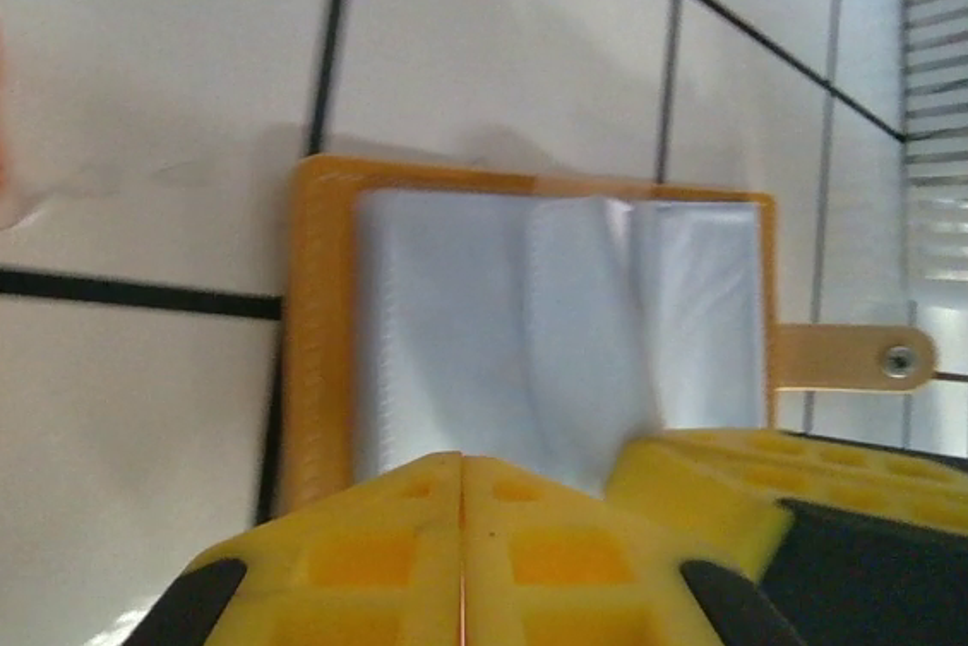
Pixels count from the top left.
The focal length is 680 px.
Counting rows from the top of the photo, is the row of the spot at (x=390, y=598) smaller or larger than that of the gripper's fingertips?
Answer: The row number is larger for the spot at (x=390, y=598).
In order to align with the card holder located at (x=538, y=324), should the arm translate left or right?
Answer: Right, judging by the image.
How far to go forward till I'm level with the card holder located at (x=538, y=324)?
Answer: It's 0.049 meters.
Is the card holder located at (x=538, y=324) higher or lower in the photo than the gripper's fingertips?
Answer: In the photo, the card holder located at (x=538, y=324) appears higher than the gripper's fingertips.
